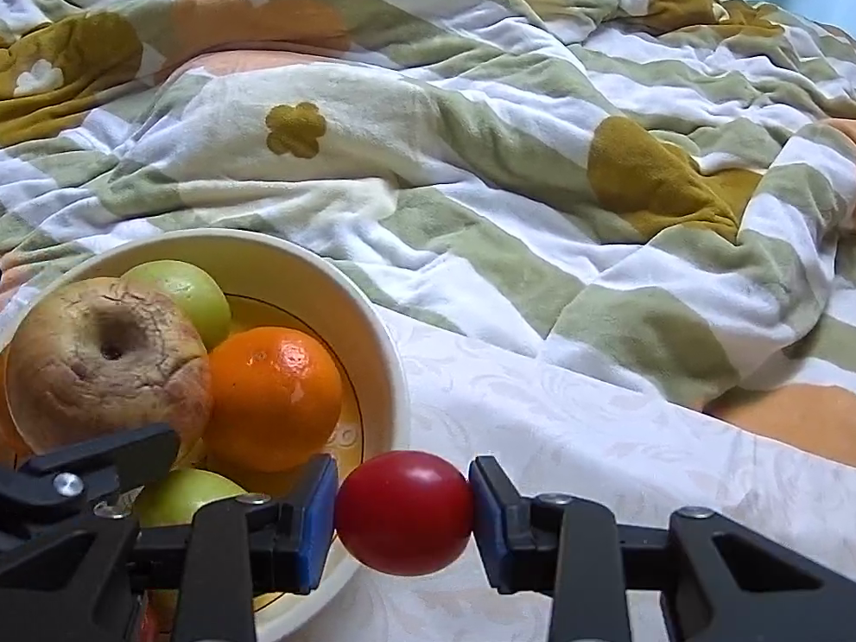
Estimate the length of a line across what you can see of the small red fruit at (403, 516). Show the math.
True size ≈ 2.7 cm
Edge pixels: (394, 576), (415, 451)
Size in the image = sqrt((415 - 394)^2 + (576 - 451)^2) = 127 px
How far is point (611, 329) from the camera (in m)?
0.435
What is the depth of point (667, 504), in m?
0.234
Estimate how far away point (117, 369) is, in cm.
17.7
